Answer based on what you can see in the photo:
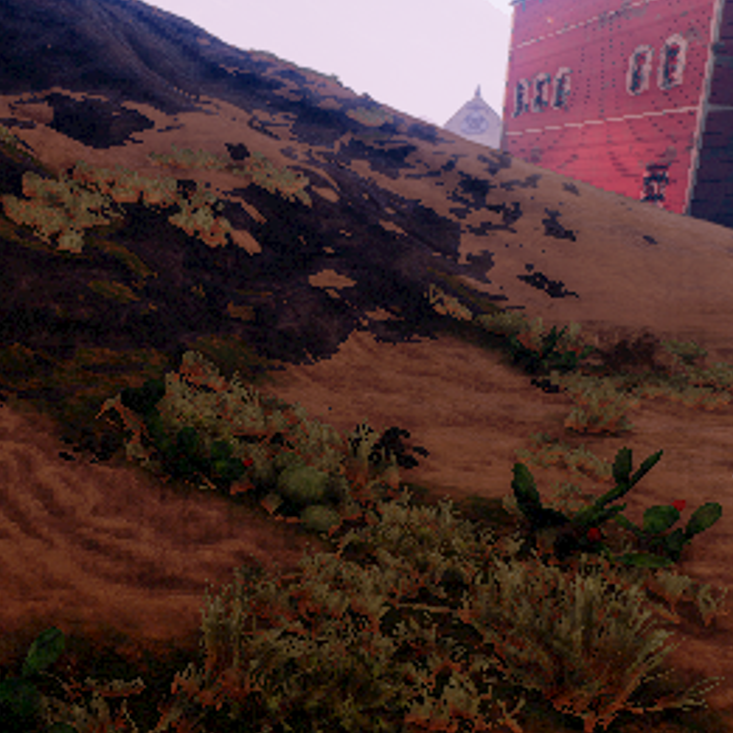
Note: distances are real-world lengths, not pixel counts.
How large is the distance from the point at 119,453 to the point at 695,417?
569 cm

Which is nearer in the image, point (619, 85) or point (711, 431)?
point (711, 431)

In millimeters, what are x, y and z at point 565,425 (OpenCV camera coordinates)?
(1576, 520, 8160)

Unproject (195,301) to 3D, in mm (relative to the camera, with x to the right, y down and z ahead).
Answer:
(-1708, -622, 8622)

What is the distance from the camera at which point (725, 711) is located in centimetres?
379

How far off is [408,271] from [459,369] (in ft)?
9.00

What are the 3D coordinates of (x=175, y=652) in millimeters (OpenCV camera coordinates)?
(-793, 1180, 3563)

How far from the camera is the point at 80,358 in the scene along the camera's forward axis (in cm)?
654

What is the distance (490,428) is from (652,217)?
41.1ft

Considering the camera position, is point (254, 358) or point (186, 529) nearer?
point (186, 529)

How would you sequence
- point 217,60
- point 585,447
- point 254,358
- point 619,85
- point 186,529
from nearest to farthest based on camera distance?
point 186,529 → point 585,447 → point 254,358 → point 217,60 → point 619,85

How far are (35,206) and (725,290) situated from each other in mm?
11010

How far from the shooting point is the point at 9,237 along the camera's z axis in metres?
7.36

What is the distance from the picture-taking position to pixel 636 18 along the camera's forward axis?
36.6 m

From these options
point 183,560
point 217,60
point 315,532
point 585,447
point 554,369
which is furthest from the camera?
point 217,60

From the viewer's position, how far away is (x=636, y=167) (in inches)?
1428

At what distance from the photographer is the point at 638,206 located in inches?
786

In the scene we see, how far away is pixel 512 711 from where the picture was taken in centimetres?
352

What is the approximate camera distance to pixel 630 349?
1022 cm

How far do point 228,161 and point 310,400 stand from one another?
6042 mm

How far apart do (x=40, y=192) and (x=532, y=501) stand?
5.87 m

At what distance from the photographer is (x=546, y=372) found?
10388 mm

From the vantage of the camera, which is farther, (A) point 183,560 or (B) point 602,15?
(B) point 602,15
